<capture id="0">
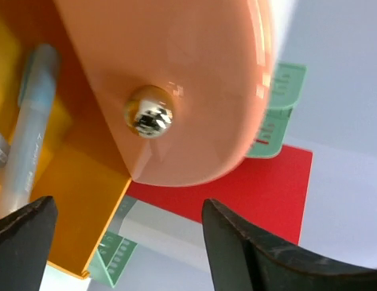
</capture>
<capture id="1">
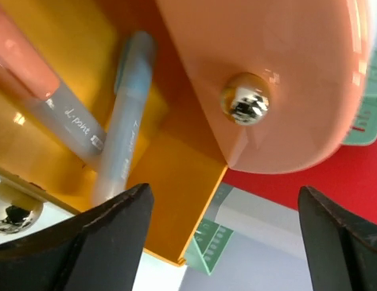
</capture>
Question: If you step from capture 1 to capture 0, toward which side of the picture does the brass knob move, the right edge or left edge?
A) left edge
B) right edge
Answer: A) left edge

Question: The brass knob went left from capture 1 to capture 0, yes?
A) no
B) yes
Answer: B) yes

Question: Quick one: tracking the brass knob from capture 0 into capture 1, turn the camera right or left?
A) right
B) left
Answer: A) right

